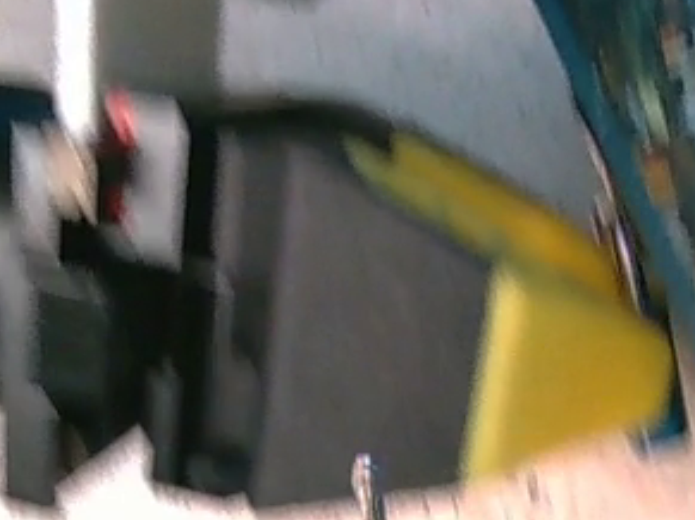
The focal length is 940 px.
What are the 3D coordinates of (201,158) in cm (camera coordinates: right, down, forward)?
(-2.2, -1.5, 14.9)

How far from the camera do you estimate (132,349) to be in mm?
146

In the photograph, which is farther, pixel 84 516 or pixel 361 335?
pixel 84 516

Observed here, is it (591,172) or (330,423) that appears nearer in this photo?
(330,423)

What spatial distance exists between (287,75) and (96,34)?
18.1 cm

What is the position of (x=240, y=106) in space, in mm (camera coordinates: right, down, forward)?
(-18, -26, 165)

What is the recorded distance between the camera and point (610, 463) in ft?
0.667

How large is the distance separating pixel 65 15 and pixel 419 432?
0.086 m

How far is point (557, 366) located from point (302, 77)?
208 millimetres

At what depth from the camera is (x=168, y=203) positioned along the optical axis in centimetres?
14.7

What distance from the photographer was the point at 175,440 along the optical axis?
0.157 metres

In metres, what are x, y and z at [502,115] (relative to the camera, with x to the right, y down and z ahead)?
(0.044, -0.041, 0.268)

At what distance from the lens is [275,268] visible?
144 millimetres

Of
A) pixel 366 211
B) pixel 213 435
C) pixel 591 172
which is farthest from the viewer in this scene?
pixel 591 172

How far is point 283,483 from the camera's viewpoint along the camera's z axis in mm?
148

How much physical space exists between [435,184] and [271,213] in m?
0.038

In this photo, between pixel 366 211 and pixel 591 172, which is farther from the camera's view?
pixel 591 172

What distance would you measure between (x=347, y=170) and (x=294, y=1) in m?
0.226

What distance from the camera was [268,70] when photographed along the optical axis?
13.35 inches

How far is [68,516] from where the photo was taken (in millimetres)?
293

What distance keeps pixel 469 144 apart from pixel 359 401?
0.468 ft

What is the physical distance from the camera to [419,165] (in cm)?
17.5

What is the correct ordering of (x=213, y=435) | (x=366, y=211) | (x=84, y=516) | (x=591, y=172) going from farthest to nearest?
(x=84, y=516)
(x=591, y=172)
(x=213, y=435)
(x=366, y=211)
